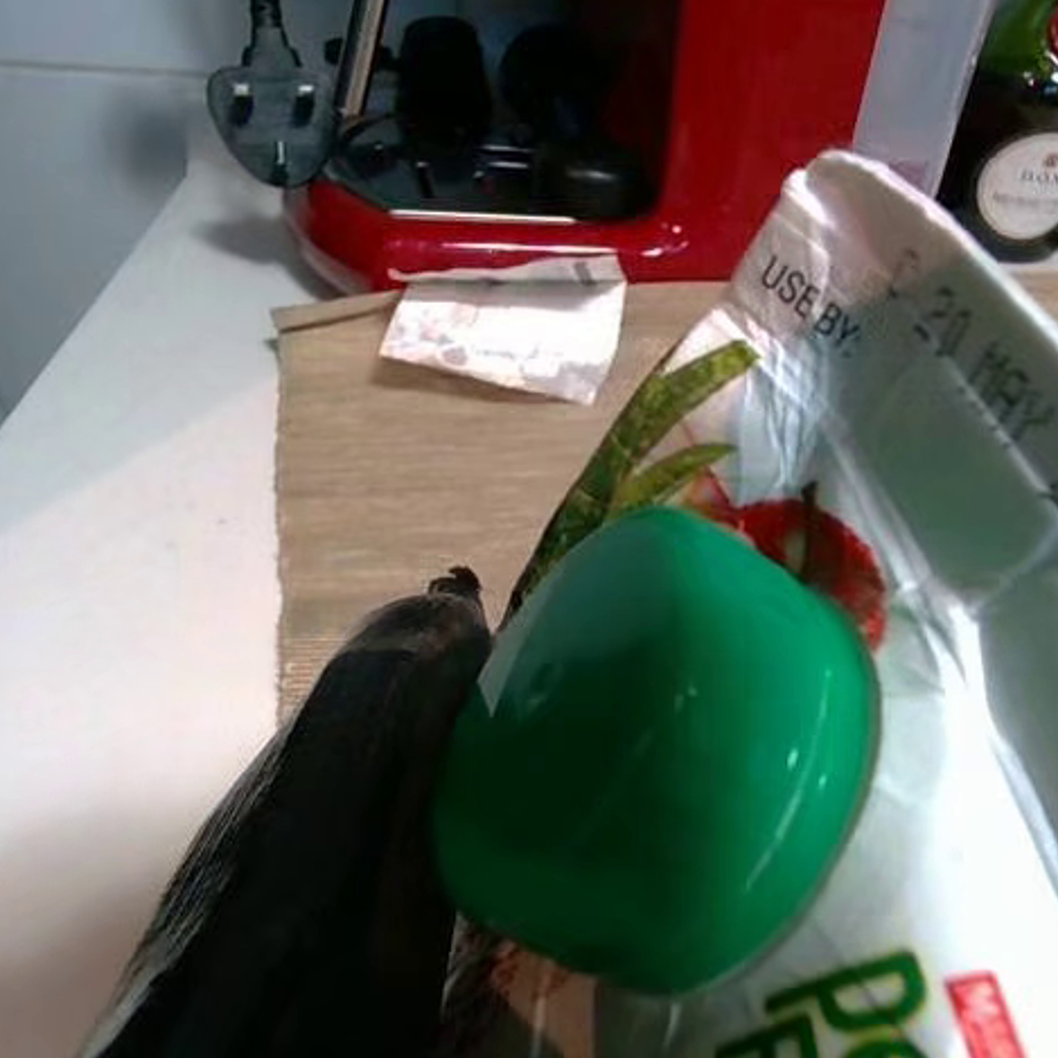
[INFO] the green screw cap grip opening: 29mm
[INFO] nearest to cam (the small white paper packet|the green screw cap): The green screw cap
[INFO] true distance the small white paper packet to the green screw cap: 253mm
[INFO] the carton z-depth: 66mm
